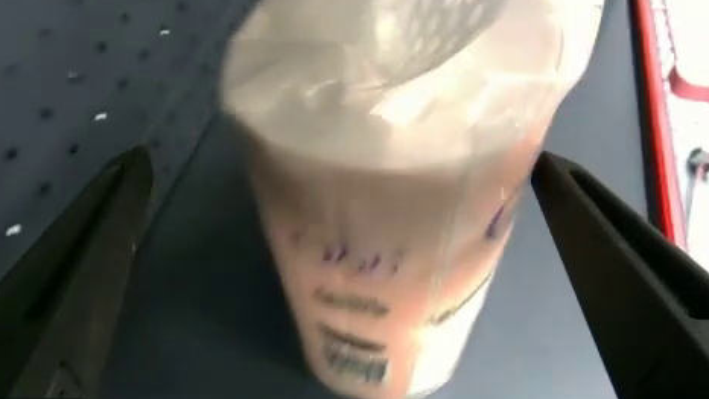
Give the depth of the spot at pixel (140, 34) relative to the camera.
Around 27.6 centimeters.
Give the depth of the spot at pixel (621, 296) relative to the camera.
Around 9.6 centimeters.
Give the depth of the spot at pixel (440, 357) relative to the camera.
Around 18.7 centimeters.
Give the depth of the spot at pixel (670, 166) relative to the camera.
Around 30.1 centimeters.
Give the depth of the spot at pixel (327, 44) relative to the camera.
Around 9.7 centimeters.
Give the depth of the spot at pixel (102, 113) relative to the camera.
Around 25.8 centimeters.
